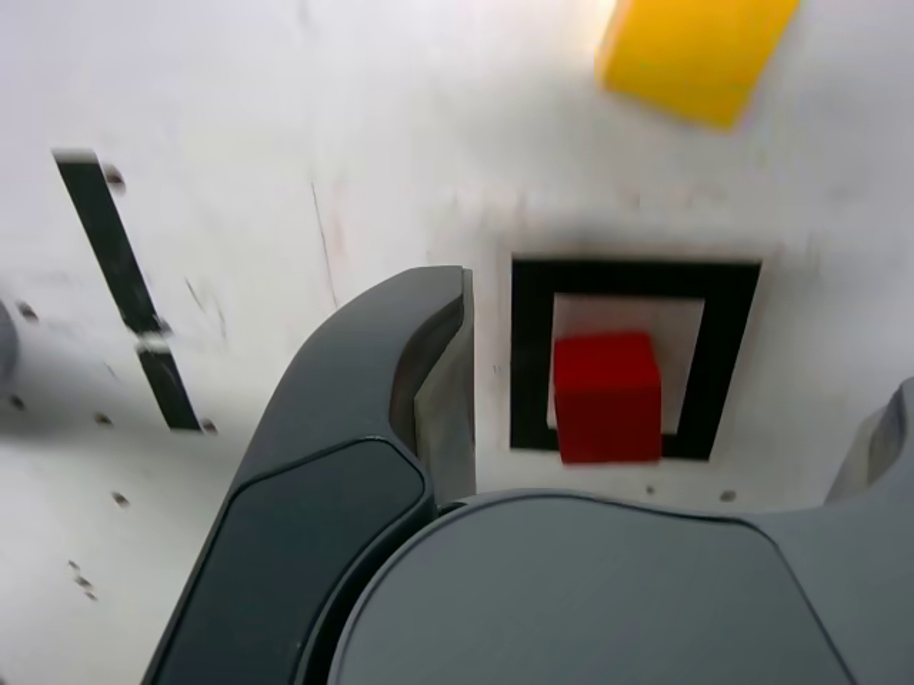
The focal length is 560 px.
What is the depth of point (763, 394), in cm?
24.2
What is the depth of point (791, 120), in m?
0.183
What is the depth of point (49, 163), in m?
0.228
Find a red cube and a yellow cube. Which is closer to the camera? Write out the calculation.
Red cube: at (609, 397), depth ~ 21.0 cm
Yellow cube: at (696, 50), depth ~ 14.9 cm
Compare the depths: 14.9 < 21.0
Closer to the camera: yellow cube
